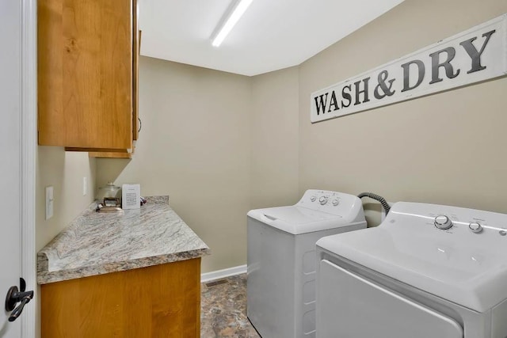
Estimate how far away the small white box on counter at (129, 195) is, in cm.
205.1
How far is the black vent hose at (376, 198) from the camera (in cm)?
164.1
